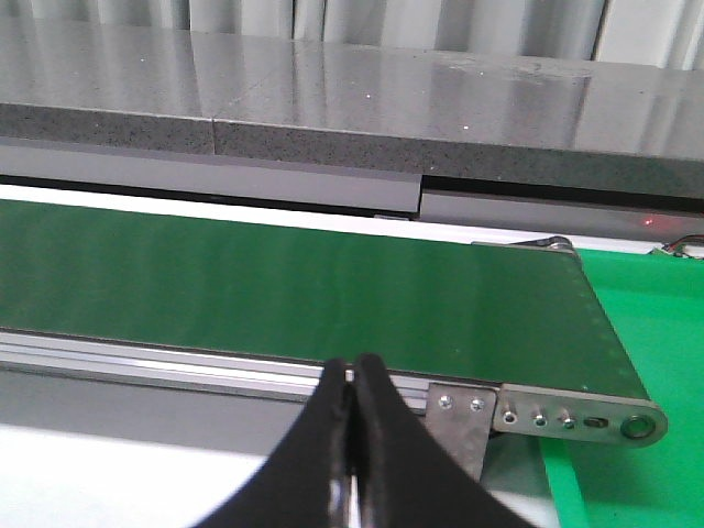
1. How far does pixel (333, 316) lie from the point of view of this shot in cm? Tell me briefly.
Close to 31.6 cm.
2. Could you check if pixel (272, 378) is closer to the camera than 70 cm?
yes
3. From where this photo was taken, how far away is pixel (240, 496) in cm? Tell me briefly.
Roughly 6.7 cm.
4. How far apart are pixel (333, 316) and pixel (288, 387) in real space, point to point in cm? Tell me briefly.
Just about 5.1 cm.
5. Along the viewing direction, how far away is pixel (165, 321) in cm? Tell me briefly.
Somewhere near 30.3 cm.
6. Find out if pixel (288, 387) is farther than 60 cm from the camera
no
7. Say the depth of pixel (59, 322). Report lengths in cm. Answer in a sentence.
It's roughly 29.7 cm from the lens.
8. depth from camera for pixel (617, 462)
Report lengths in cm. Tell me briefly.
Depth: 31.9 cm.
